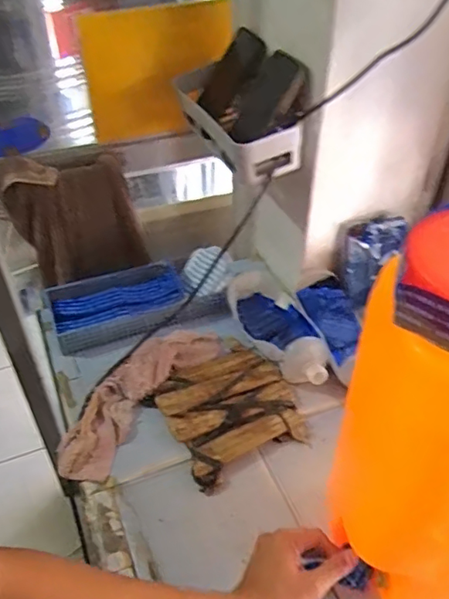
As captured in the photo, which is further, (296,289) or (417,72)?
(296,289)

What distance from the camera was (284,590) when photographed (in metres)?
0.506

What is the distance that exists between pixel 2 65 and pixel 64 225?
1.031 metres

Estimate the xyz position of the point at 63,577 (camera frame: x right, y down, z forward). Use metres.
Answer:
(-0.128, 0.221, 0.432)

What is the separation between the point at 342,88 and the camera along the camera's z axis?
27.31 inches

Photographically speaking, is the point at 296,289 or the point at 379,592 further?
the point at 296,289

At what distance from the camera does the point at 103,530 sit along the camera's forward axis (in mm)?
665

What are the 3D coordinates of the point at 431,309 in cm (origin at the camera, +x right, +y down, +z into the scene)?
(13.3, 0.6, 35.1)

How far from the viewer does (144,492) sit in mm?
705

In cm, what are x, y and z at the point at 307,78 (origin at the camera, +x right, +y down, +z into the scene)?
(11.1, -29.5, 73.6)

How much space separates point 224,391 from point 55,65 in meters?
1.363

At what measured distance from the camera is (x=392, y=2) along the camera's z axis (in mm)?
633

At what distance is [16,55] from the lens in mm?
1714

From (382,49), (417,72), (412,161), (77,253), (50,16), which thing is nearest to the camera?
(382,49)

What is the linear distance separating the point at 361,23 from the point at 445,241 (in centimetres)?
39.3

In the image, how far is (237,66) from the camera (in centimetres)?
87.9

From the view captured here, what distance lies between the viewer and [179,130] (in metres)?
1.014

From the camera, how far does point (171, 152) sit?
1051 millimetres

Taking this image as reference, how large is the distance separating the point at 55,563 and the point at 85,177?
714mm

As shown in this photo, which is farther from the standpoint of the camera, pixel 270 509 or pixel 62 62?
pixel 62 62

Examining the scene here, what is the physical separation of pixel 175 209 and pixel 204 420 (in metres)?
0.536

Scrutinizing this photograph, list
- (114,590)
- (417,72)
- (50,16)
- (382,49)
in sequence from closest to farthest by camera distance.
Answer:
1. (114,590)
2. (382,49)
3. (417,72)
4. (50,16)

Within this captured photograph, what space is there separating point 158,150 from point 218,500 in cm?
65.1
